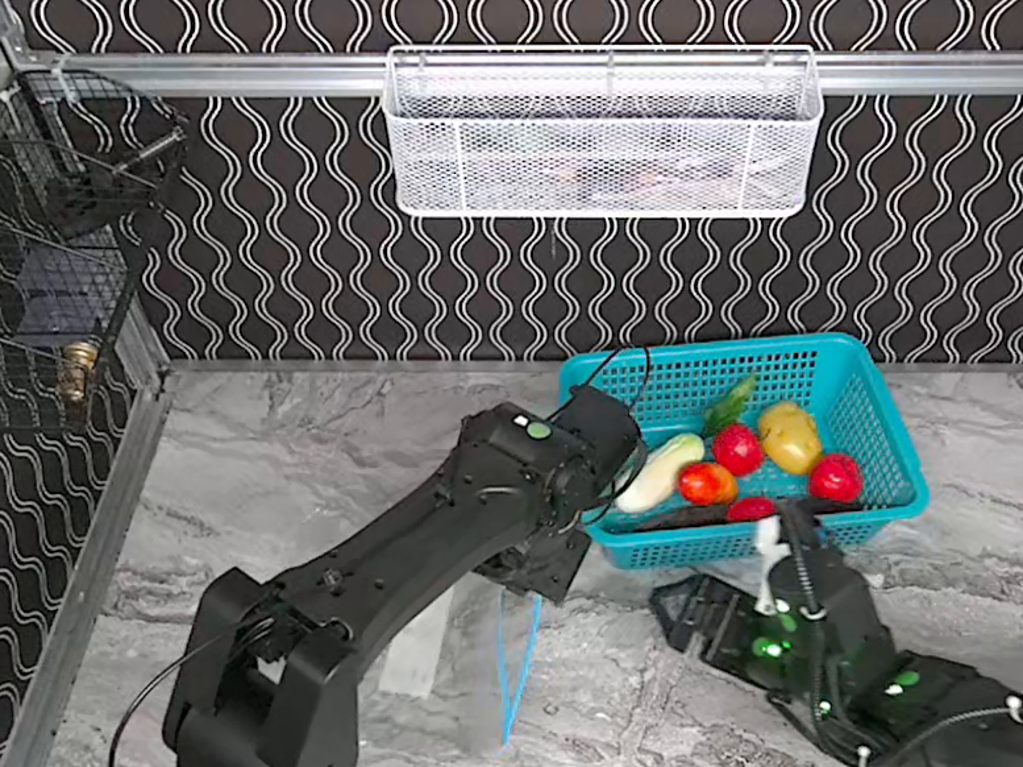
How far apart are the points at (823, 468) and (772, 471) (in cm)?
7.7
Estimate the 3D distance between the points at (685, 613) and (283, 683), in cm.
37.3
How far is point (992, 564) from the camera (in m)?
1.050
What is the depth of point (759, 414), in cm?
114.1
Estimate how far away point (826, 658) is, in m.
0.676
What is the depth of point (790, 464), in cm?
109.4
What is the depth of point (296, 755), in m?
0.501
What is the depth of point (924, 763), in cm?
62.8
